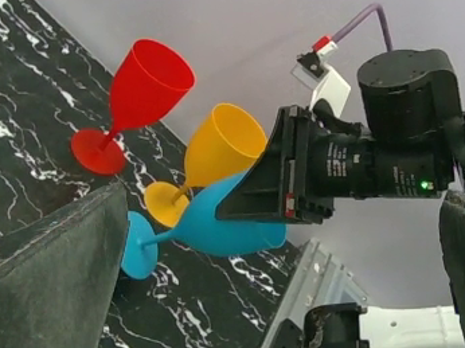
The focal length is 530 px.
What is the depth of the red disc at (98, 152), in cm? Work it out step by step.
Actual span ≈ 7.3 cm
Edges: (77, 132), (117, 171)
Span in pixels = √((117 - 77)² + (171 - 132)²) = 56 px
Depth = focal length × actual span / span in pixels = 530 × 7.3 / 56 = 69.1 cm
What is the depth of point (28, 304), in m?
0.093
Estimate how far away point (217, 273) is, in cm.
69.5
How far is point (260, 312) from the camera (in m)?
0.701
